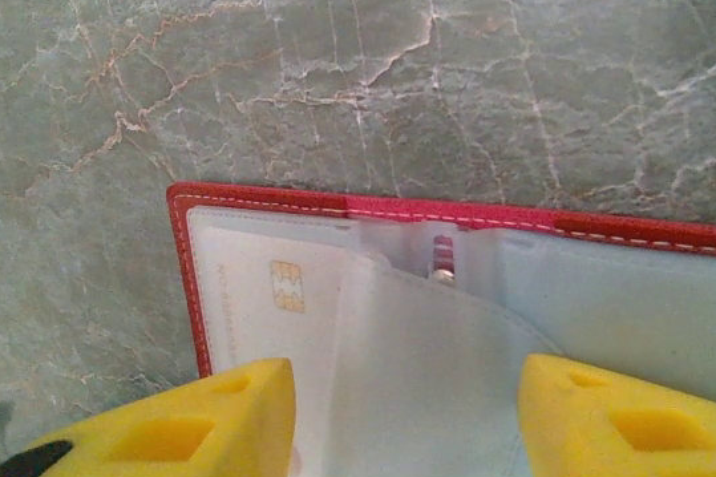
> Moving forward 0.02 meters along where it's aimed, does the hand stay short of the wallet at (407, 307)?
No.
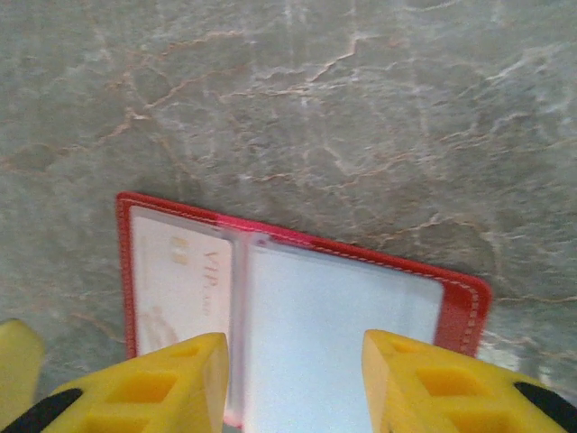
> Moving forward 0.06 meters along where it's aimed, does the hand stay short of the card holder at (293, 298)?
No.
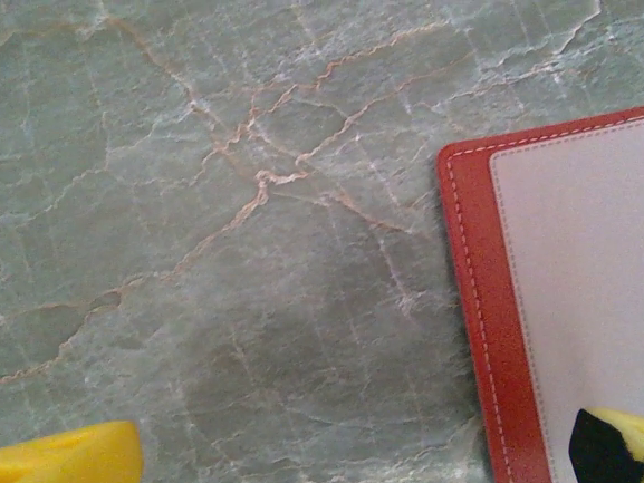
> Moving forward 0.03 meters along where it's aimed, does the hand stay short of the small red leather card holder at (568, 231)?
Yes.
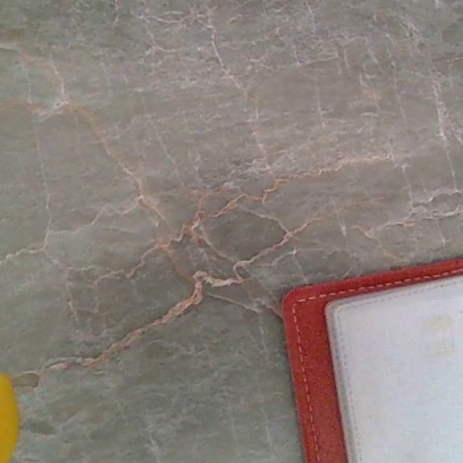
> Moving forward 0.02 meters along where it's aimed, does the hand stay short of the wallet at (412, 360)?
Yes.
